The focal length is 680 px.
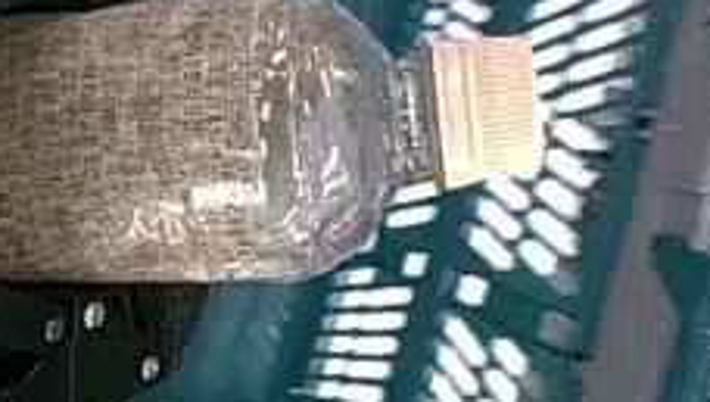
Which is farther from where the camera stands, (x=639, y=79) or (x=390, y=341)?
(x=390, y=341)

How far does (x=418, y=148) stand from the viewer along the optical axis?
144 millimetres

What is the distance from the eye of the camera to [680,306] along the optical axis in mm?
223

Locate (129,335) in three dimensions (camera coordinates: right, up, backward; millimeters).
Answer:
(-48, -29, -159)

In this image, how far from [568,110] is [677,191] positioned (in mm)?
68

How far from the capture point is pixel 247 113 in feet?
0.42

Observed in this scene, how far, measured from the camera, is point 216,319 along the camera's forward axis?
38.3 cm

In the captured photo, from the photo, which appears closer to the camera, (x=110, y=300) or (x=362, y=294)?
(x=110, y=300)

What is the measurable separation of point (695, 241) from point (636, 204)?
26 millimetres

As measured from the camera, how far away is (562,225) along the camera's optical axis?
274 mm

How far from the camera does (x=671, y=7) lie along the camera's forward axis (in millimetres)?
246

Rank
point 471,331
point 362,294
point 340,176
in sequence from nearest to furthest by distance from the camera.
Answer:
point 340,176
point 471,331
point 362,294

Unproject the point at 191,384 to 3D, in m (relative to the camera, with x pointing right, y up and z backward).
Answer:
(-0.085, -0.097, -0.386)

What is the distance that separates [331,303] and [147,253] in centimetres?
26.1

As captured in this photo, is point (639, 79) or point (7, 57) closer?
point (7, 57)

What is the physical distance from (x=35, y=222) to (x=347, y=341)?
0.25m

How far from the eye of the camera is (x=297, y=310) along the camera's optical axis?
40.0cm

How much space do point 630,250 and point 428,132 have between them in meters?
0.14

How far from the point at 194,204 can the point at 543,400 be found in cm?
18.7

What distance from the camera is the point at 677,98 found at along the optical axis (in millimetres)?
234

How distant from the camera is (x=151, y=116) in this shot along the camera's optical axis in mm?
133

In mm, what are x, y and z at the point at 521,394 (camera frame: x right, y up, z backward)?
(68, -79, -276)

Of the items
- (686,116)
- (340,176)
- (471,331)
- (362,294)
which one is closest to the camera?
(340,176)
